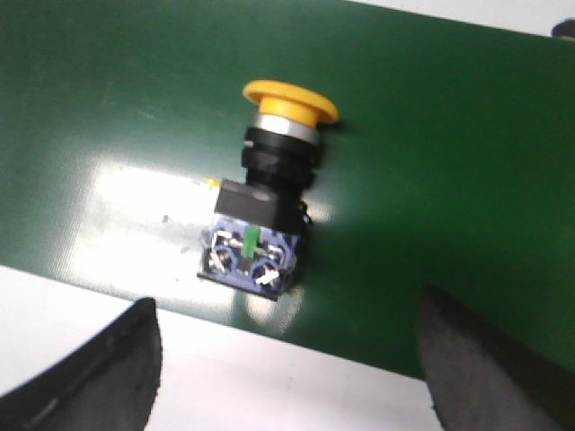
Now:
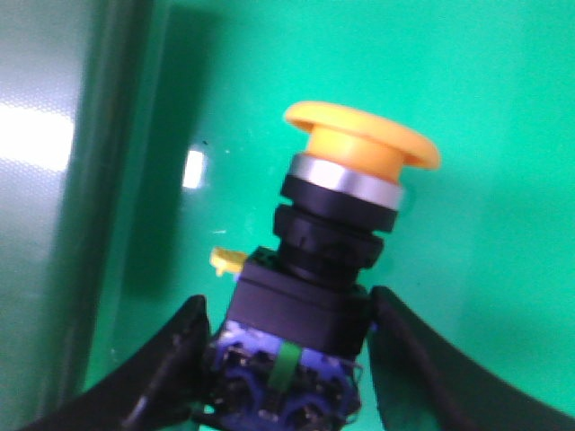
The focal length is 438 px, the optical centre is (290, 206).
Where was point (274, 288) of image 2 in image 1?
moved
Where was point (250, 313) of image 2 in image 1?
moved
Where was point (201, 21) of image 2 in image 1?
out of view
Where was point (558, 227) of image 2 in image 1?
out of view
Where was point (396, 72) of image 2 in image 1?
out of view
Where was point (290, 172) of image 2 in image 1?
moved
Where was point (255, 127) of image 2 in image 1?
out of view
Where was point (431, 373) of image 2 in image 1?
on the gripper
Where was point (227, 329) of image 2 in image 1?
moved
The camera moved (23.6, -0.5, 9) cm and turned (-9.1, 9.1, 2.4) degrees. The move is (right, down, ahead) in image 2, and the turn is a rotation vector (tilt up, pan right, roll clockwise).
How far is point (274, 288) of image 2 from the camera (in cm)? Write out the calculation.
Same point in image 1: it moved, so can't triangulate
Depth: about 9.8 cm
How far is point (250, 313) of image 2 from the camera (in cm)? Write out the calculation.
Same point in image 1: it moved, so can't triangulate
Depth: about 9.8 cm
